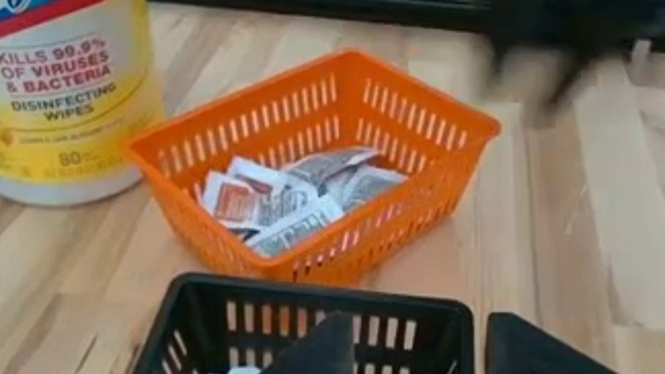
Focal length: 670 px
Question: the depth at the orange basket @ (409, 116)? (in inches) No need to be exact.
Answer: Roughly 15 in.

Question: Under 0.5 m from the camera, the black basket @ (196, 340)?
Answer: Yes

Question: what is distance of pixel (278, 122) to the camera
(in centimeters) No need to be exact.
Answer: Maybe 38 cm.

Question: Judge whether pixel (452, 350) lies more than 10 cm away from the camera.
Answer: Yes

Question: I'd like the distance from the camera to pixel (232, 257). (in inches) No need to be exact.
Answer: Roughly 11 in from the viewpoint.

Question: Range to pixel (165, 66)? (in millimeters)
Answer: 503 mm from the camera.

